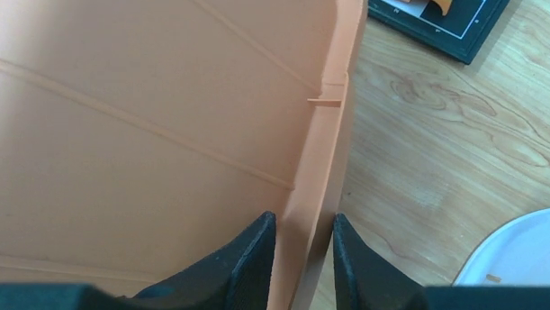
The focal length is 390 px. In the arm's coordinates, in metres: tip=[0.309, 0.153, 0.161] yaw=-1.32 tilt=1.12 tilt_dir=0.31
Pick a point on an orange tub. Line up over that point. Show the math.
Orange tub: at (147, 89)
Going straight down, the gripper lands at: (302, 222)
Error right in the picture ≈ -0.041 m
Error up in the picture ≈ 0.034 m
Picture right, in the arm's axes = (cos(yaw), sin(yaw)) = (cos(-1.32), sin(-1.32)) = (0.248, -0.969)
Picture up, in the arm's axes = (-sin(yaw), cos(yaw)) = (0.969, 0.248)
Move = error right · picture right + error up · picture up = -0.041 · (0.248, -0.969) + 0.034 · (0.969, 0.248) = (0.023, 0.048) m
Goal = tip + move = (0.309, 0.153) + (0.023, 0.048) = (0.332, 0.201) m
Distance to move = √(0.023² + 0.048²) = 0.053 m
Lined up before moving (within 0.02 m)? 0.053 ≥ 0.02, so no
